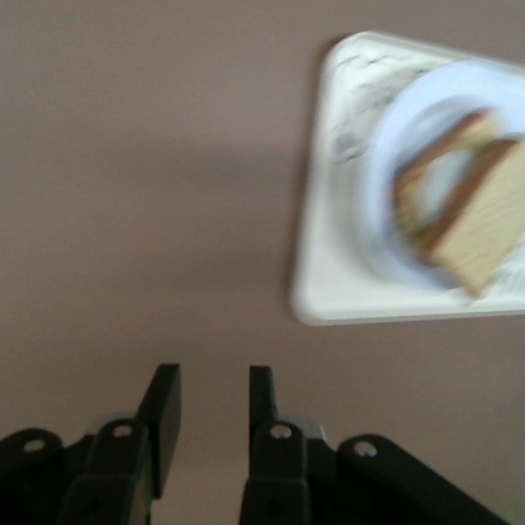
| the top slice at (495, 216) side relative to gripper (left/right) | Right. |
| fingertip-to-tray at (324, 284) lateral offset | Right by 0.09 m. |
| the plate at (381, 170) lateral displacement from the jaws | Right by 0.14 m. |
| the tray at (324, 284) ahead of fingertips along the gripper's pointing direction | 0.31 m. |
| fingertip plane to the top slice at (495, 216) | 0.33 m. |
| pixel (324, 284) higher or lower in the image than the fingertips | Higher. |
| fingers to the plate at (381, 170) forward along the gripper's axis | 0.32 m. |
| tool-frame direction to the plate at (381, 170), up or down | Up. |
